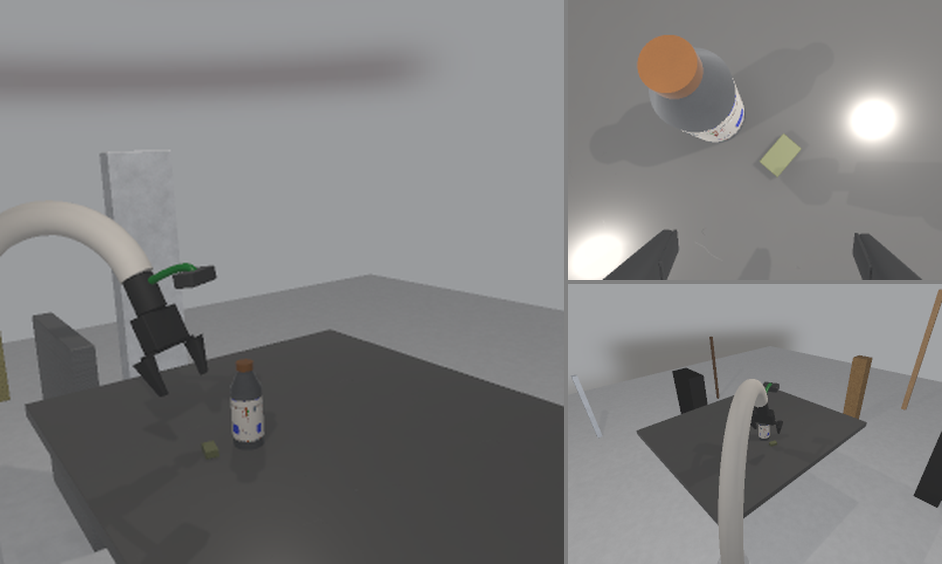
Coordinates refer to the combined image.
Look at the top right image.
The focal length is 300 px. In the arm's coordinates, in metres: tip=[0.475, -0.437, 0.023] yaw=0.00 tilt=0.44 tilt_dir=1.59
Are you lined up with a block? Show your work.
Block: pixel (779, 155)
Going straight down, the gripper lands at: (766, 211)
Gap right in the picture ≈ 0.012 m
Gap up in the picture ≈ 0.053 m
Picture right, in the arm's axes = (cos(yaw), sin(yaw)) = (cos(0.00), sin(0.00)) = (1.000, 0.000)
Picture up, in the arm's axes = (-sin(yaw), cos(yaw)) = (0.000, 1.000)
Move = gap right × picture right + gap up × picture up = 0.012 × (1.000, 0.000) + 0.053 × (0.000, 1.000) = (0.012, 0.053) m
Goal = tip + move = (0.475, -0.437) + (0.012, 0.053) = (0.487, -0.384) m
Distance to move = √(0.012² + 0.053²) = 0.054 m
Lined up (within 0.02 m)? 0.054 ≥ 0.02, so no
